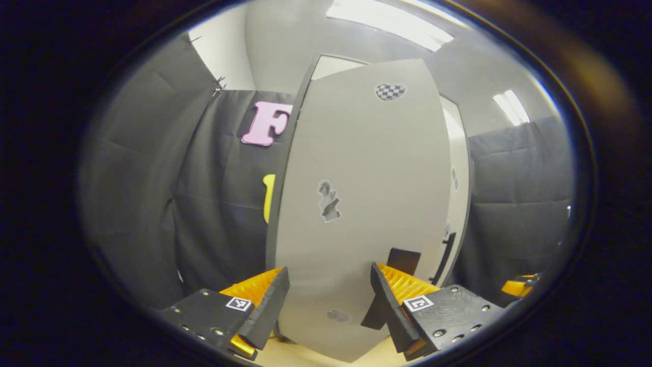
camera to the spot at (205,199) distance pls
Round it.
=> About 70 centimeters
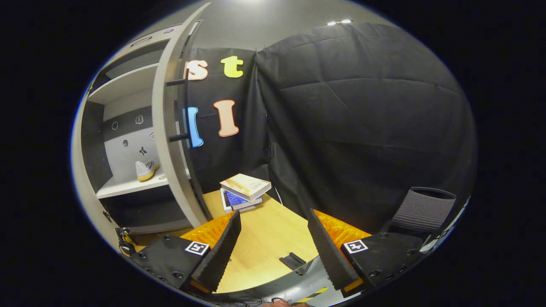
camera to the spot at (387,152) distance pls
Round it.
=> About 50 centimeters
